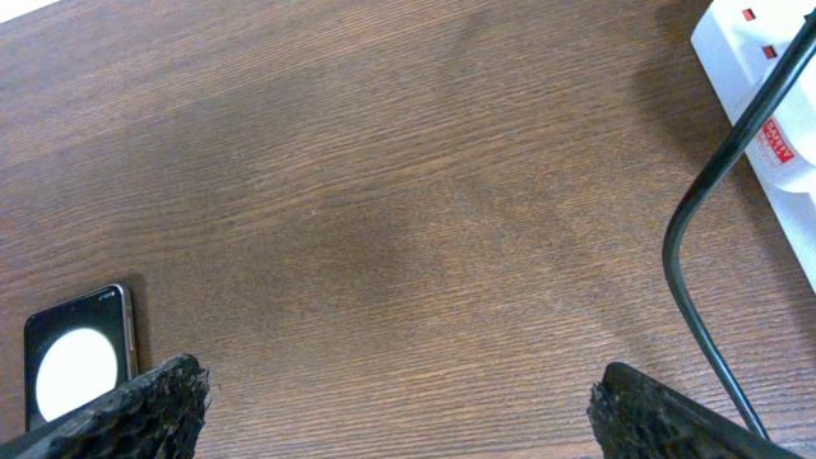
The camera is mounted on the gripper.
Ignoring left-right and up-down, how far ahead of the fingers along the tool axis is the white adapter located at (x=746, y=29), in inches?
About 5.6 inches.
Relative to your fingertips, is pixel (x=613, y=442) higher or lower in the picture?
Lower.
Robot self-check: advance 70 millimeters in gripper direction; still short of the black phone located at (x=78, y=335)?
Yes.
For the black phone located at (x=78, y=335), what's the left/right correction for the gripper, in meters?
0.195 meters left.
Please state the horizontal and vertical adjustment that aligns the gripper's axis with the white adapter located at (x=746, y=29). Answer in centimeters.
16.0 centimeters right / 7.6 centimeters up.
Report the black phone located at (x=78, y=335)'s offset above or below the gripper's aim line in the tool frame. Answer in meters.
0.089 meters down.
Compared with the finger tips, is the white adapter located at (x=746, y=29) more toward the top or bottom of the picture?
Top.
